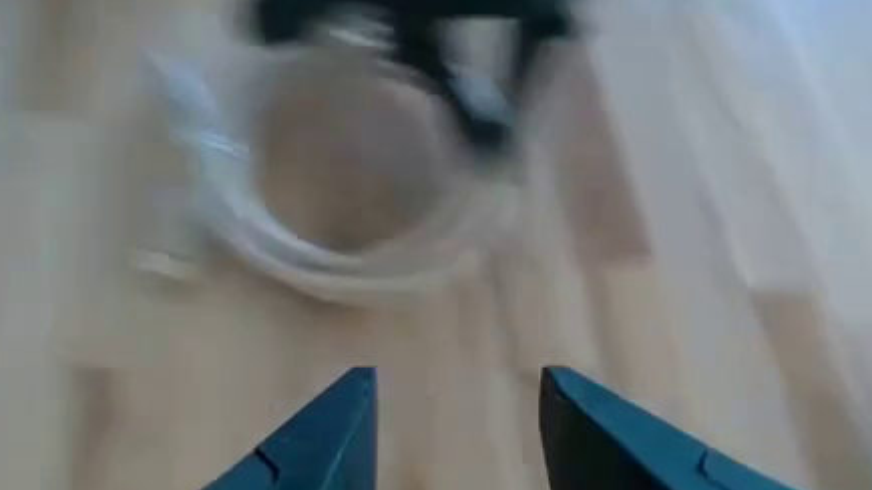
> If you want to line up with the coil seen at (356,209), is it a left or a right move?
I'm going with left.
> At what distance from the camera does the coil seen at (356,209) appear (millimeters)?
Depth: 314 mm.
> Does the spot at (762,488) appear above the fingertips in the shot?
No.
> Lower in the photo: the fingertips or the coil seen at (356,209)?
The fingertips are lower in the photo.
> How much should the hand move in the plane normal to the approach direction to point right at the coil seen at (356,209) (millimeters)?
The gripper should go 35 mm left and 22 mm down.
